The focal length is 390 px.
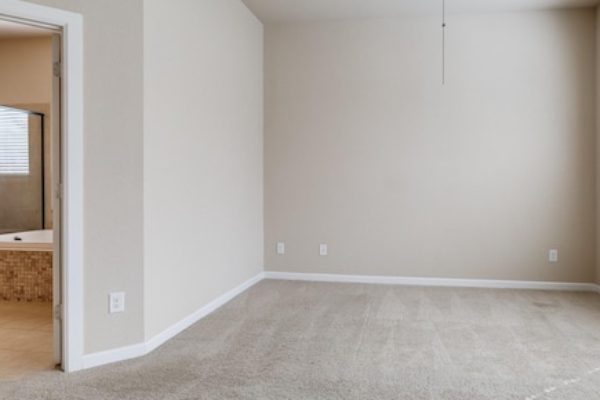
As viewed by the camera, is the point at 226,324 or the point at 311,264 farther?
the point at 311,264

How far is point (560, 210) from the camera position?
366 centimetres

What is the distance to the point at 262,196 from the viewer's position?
4487mm

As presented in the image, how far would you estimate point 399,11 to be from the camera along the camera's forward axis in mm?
3825

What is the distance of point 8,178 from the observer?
16.7ft

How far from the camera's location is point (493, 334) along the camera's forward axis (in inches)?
106

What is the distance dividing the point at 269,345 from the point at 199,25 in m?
2.46

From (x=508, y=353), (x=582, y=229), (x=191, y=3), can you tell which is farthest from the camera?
(x=582, y=229)

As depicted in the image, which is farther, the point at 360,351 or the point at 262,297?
the point at 262,297

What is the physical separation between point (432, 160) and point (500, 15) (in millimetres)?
1624

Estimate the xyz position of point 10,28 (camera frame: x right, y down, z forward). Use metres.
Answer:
(-3.13, -1.90, 4.71)

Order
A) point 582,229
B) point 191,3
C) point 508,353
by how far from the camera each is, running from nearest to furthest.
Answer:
point 508,353 → point 191,3 → point 582,229

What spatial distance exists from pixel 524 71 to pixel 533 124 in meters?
0.55

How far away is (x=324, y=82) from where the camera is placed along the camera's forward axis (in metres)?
4.23

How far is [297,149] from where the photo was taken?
14.3ft

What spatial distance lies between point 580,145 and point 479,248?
4.73ft

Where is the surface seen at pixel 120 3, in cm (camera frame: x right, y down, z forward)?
(-106, -119, 248)

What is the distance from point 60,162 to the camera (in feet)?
7.97

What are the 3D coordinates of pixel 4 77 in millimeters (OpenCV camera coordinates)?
(-3452, -1464, 5123)

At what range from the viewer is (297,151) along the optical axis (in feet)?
14.3

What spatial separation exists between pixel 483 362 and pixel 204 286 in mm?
2160

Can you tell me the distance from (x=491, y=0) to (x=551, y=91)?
1.08m

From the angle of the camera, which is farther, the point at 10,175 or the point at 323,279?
the point at 10,175
